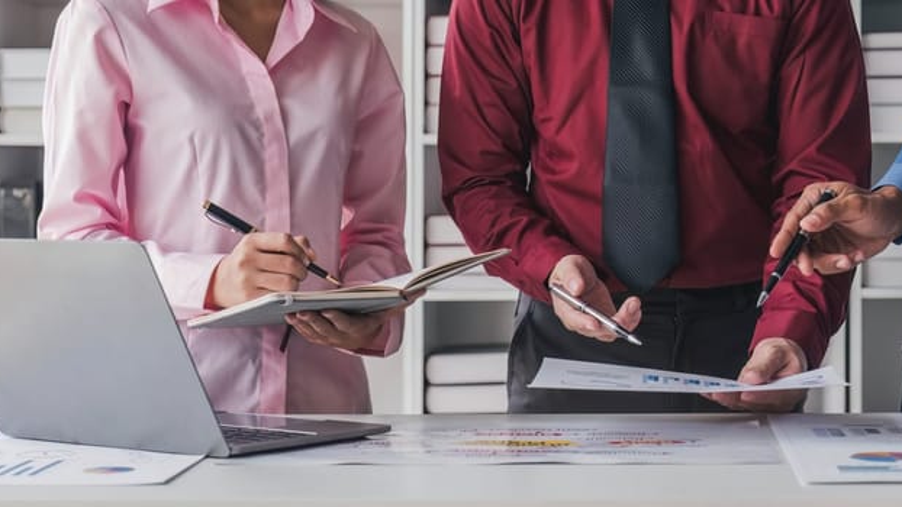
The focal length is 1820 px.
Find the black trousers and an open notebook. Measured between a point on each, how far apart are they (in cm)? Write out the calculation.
Black trousers: pixel (666, 348), depth ≈ 195.4 cm
Open notebook: pixel (340, 297), depth ≈ 152.5 cm
Gap across the image ≈ 29.4 cm
Depth gap = 195.4 − 152.5 = 42.9 cm
Straight-line distance = √(gap across the image² + depth gap²) = √(29.4² + 42.9²) = 52.0 cm
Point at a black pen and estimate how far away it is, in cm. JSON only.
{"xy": [251, 229], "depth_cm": 170.9}
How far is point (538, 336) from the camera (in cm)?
201.3
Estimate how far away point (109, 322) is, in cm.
140.5
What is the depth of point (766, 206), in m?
2.002
